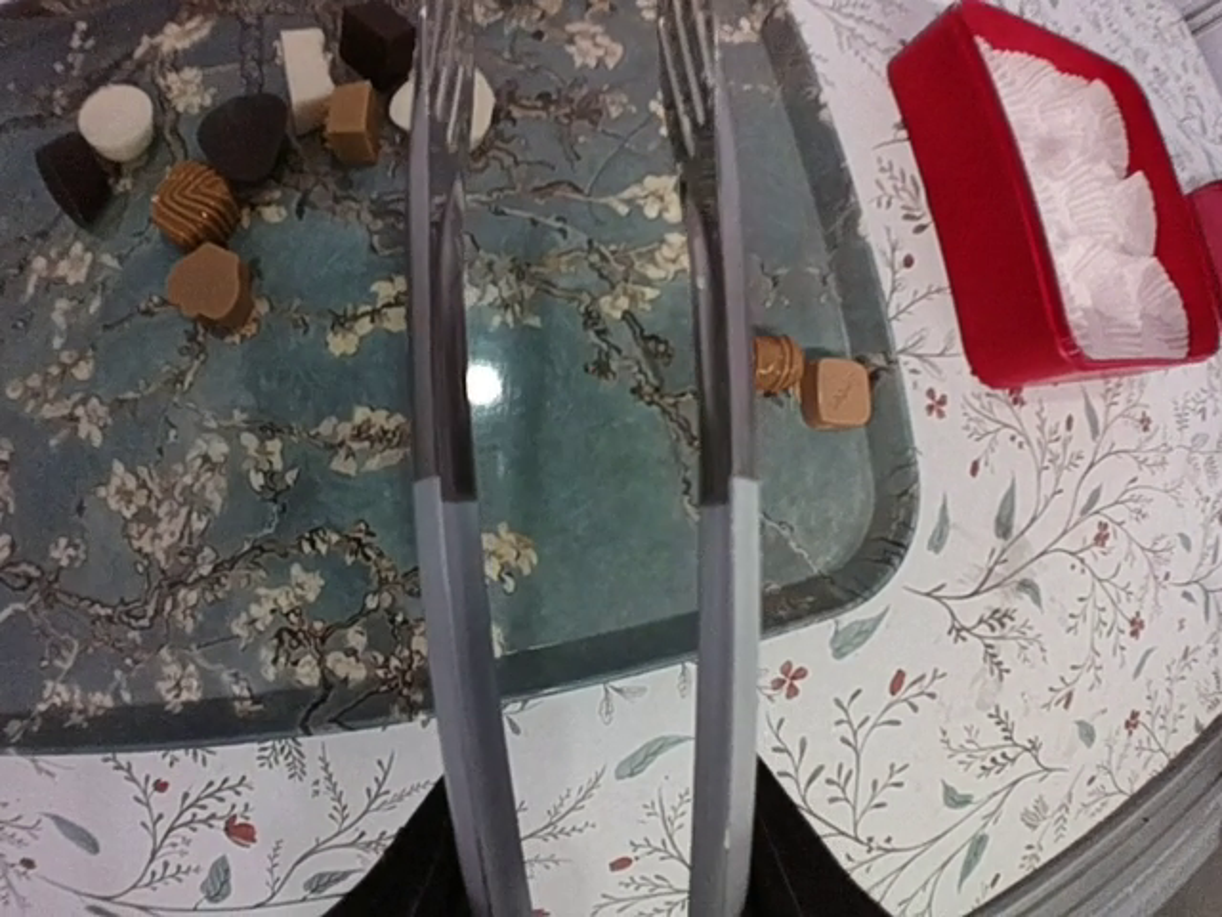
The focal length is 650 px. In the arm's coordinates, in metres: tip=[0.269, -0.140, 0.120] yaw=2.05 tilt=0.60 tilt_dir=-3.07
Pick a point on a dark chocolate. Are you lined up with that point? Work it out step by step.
Dark chocolate: at (73, 176)
Spot straight below the gripper: (517, 646)
Gap right in the picture ~ -0.160 m
Gap up in the picture ~ 0.151 m
Picture right, in the arm's axes = (cos(yaw), sin(yaw)) = (cos(2.05), sin(2.05)) = (-0.461, 0.887)
Picture up, in the arm's axes = (-sin(yaw), cos(yaw)) = (-0.887, -0.461)
Move = gap right * picture right + gap up * picture up = -0.160 * (-0.461, 0.887) + 0.151 * (-0.887, -0.461) = (-0.060, -0.212) m
New position = tip + move = (0.269, -0.140) + (-0.060, -0.212) = (0.209, -0.352) m
Length of the move = sqrt((-0.060)**2 + (-0.212)**2) = 0.220 m
Lined up (within 0.02 m)? 0.220 >= 0.02, so no
